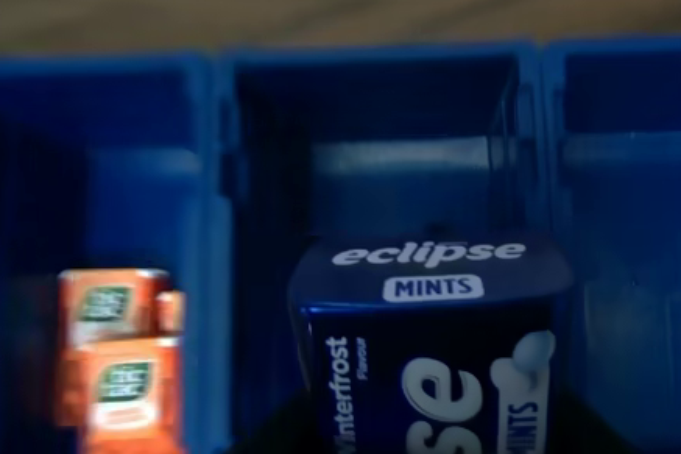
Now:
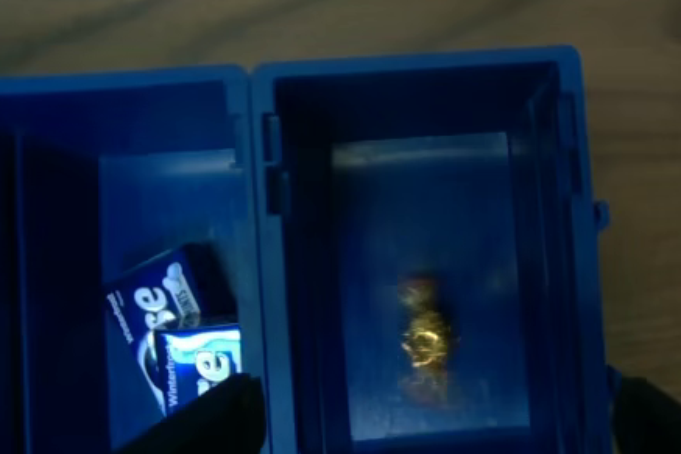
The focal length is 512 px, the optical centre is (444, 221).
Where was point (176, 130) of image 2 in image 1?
[414, 114]
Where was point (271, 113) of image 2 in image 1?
[560, 87]
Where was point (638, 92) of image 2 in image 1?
out of view
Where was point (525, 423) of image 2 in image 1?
out of view
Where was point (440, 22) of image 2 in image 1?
[640, 23]
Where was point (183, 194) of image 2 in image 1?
[391, 182]
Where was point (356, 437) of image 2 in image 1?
hidden
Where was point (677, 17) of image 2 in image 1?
out of view
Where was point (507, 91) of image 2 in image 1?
out of view
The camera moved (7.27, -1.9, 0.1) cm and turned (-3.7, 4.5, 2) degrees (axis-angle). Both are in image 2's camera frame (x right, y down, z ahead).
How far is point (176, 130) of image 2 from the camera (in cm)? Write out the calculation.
Same point in image 1: (414, 114)
Lens distortion: small
Corrected for the turn = (414, 114) rotated by (3.7, -4.5, -2) degrees = (368, 80)
Shift in x = 368 − 176 = 192 px
Pixels from centre = 368 − 444 = -76 px
Depth = (focal length × move right − pixels from centre × move ahead) ÷ shift = (512 × 7.27 − (-76) × 0.1) ÷ 192 = (3722.24 − (-7.6)) ÷ 192 = 3729.84 ÷ 192 = 19.4 cm
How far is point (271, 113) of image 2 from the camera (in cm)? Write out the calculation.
Same point in image 1: (560, 87)
Lens distortion: small
Corrected for the turn = (560, 87) rotated by (3.7, -4.5, -2) degrees = (515, 50)
Shift in x = 515 − 271 = 244 px
Pixels from centre = 515 − 444 = 71 px
Depth = (focal length × move right − pixels from centre × move ahead) ÷ shift = (512 × 7.27 − 71 × 0.1) ÷ 244 = (3722.24 − 7.1) ÷ 244 = 3715.14 ÷ 244 = 15.2 cm
